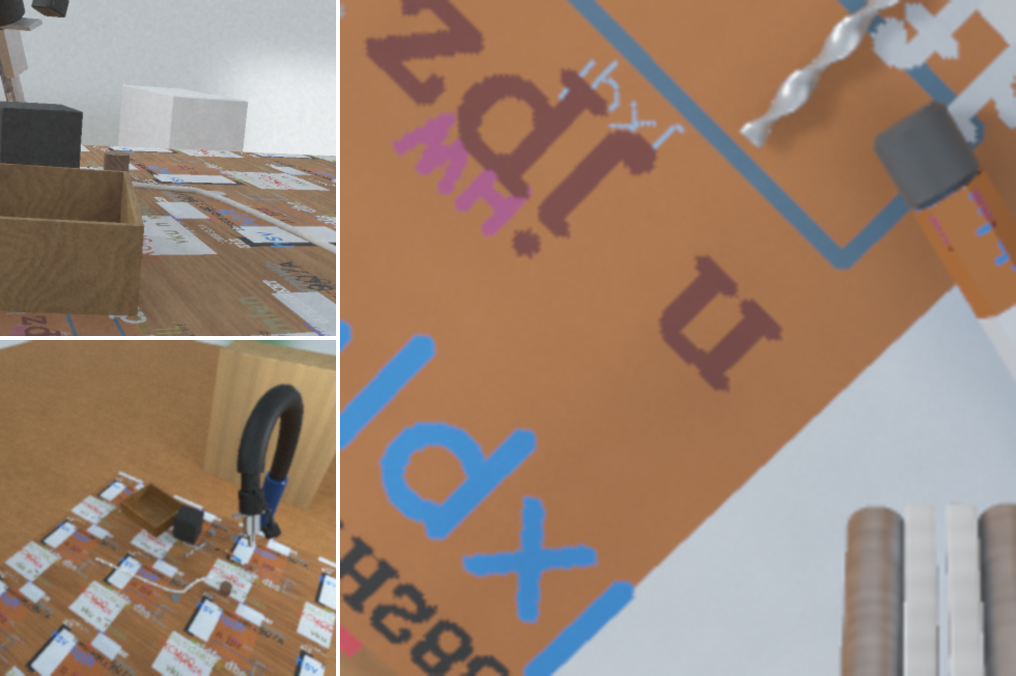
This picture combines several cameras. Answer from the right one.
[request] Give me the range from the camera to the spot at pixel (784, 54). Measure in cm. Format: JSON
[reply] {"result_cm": 19.0}
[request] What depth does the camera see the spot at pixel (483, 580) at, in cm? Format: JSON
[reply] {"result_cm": 21.6}
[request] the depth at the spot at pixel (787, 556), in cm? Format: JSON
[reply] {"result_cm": 20.7}
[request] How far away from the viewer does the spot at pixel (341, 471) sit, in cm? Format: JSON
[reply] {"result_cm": 21.6}
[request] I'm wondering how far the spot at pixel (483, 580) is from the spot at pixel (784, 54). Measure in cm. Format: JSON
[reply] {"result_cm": 8.7}
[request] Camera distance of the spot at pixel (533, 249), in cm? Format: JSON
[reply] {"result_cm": 20.3}
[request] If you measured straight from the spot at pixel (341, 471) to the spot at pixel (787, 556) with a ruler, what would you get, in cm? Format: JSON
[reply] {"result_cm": 6.4}
